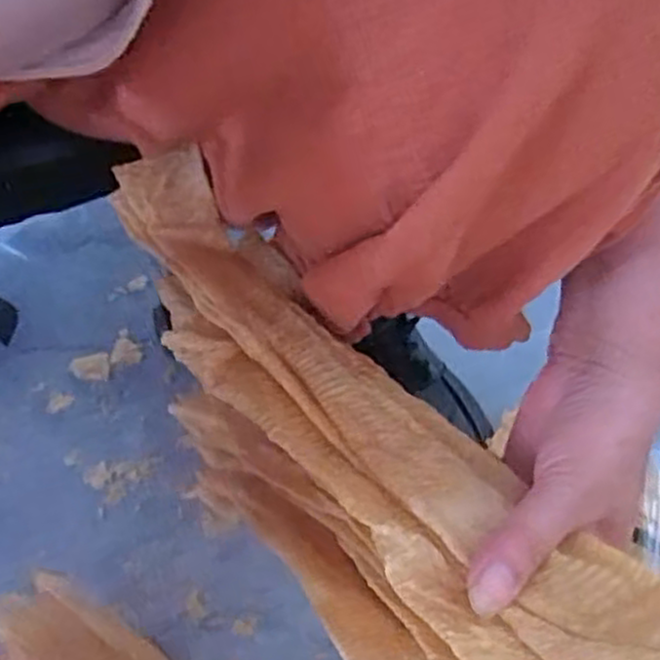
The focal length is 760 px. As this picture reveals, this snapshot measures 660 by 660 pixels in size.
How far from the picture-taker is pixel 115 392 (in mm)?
605

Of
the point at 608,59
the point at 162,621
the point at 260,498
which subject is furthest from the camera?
the point at 162,621

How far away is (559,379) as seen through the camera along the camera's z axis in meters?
0.316

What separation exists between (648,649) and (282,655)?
1.050 feet

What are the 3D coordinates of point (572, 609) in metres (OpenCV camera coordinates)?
(0.085, 0.098, 0.251)

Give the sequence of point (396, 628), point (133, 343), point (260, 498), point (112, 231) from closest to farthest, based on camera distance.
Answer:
point (396, 628), point (260, 498), point (133, 343), point (112, 231)

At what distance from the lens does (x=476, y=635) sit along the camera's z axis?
0.251 m

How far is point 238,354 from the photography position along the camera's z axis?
0.369 m

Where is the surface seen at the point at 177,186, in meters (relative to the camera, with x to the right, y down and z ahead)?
(-0.075, -0.070, 0.395)

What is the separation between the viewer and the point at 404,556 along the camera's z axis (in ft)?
0.920

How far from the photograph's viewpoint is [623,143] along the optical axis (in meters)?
0.209

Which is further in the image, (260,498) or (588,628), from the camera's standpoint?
(260,498)

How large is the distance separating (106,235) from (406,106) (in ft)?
1.746

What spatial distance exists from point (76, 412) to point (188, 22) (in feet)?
1.394

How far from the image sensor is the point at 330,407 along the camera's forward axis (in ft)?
1.122

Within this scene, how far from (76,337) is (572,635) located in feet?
1.652

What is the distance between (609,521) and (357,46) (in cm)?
20.6

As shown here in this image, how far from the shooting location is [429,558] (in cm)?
28.1

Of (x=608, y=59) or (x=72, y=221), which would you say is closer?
(x=608, y=59)

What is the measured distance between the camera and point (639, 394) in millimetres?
296

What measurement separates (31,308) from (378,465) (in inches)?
17.28

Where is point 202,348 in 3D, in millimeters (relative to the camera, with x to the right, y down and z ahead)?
(-61, 10, 375)
